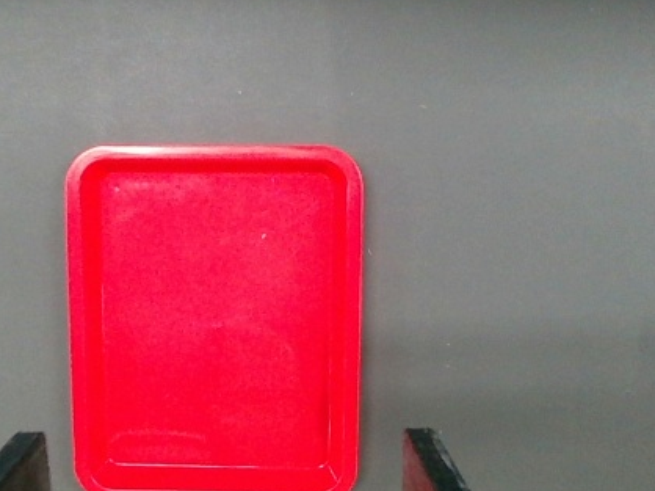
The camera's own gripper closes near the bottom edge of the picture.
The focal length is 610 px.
Question: how far to the red tray at (217, 319) from the fingertips
Answer in mm.
Answer: 409 mm.

